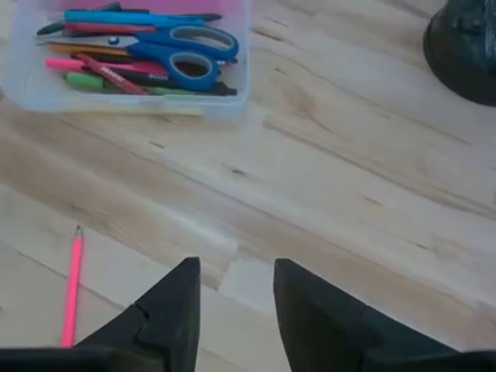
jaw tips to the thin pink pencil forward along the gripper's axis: 186 millimetres
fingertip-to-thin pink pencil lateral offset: left: 114 millimetres
